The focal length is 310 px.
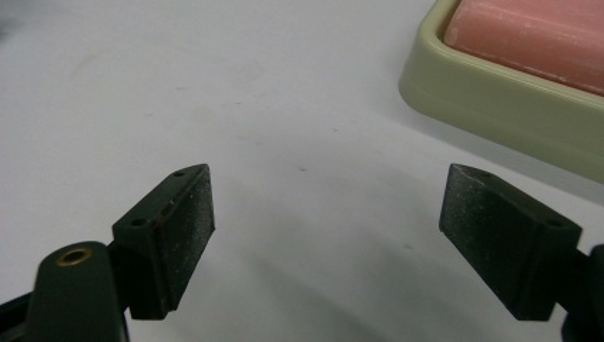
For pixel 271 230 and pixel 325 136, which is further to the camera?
pixel 325 136

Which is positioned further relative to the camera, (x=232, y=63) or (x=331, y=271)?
(x=232, y=63)

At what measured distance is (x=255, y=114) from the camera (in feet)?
0.521

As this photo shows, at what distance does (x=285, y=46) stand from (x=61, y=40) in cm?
15.0

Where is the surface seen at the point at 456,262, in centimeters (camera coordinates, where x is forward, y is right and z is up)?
(11.5, 5.8, -3.5)

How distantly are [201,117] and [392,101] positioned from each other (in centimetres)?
9.9

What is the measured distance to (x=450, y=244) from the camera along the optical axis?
0.391ft

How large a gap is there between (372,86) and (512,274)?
0.381 feet

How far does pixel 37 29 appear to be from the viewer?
0.211 meters

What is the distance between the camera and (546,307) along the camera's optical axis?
6.8 cm

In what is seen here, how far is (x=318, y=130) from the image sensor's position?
15.1cm

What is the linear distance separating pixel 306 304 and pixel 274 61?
0.430ft

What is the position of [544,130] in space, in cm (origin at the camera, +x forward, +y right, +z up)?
(12.5, 9.9, 1.6)

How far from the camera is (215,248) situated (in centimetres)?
12.4

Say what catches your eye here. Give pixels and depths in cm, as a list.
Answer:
- dish (500, 107): 12.8 cm

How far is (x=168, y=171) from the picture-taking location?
5.69 inches

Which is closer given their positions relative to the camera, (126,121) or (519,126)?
(519,126)

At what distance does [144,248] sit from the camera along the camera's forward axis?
0.063 metres
